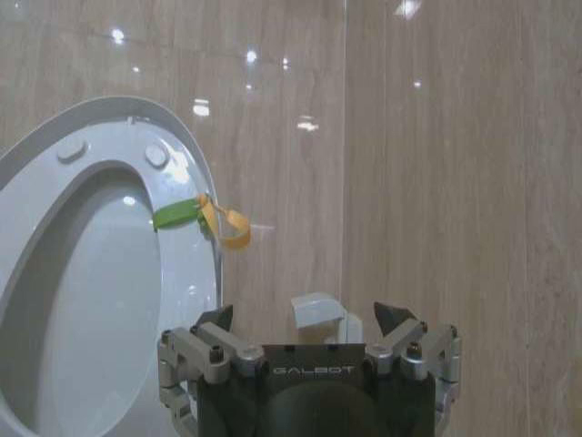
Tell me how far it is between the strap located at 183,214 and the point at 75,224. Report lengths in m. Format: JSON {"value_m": 0.183}
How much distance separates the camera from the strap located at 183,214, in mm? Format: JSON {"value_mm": 440}
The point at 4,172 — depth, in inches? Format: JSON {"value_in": 17.6}
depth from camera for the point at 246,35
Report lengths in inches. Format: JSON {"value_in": 31.9}
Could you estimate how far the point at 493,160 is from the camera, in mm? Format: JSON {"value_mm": 303}
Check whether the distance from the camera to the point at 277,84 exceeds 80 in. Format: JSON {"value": false}
